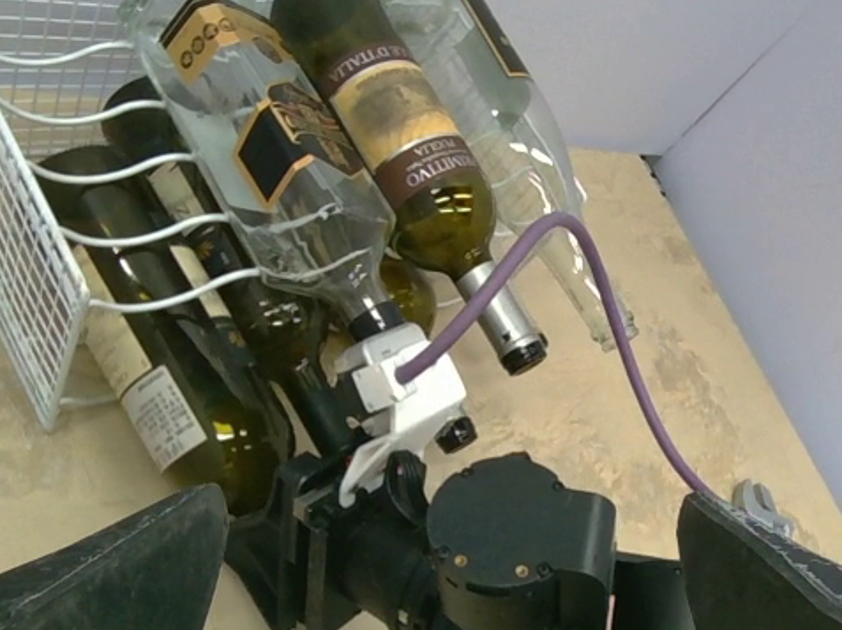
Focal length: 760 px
The remaining forward travel before the fingers are even with the rack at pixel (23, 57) is 343 mm.
To be level with the dark bottle at pixel (205, 413), the gripper must still advance 169 mm.
Laterally, the rack lies away from the gripper tips by 259 mm to the left.
